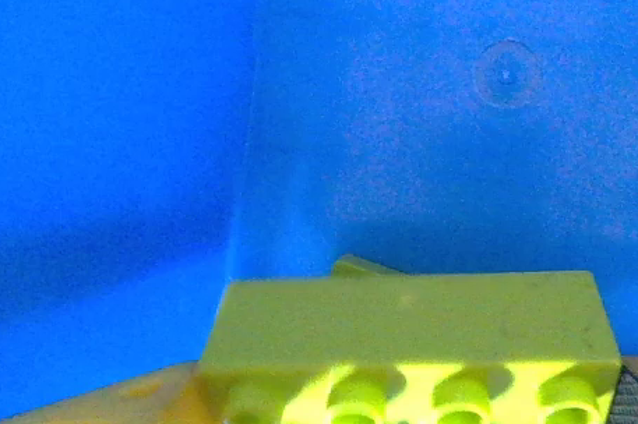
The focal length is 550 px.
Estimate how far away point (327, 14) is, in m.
0.14
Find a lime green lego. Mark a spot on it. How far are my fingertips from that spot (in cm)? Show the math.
Where the fingertips would meet: at (411, 389), depth ~ 9.3 cm
Lime green lego: at (460, 375), depth ~ 8.4 cm
Forward = object depth - fingertip depth = 8.4 - 9.3 = -0.9 cm
Right of the fingertips ~ 0.7 cm
Down from the fingertips ~ -0.5 cm
Total distance = sqrt(forward**2 + right**2 + down**2) = sqrt((-0.9)**2 + 0.7**2 + (-0.5)**2) = 1.2 cm
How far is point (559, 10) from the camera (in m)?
0.13
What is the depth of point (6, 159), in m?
0.08
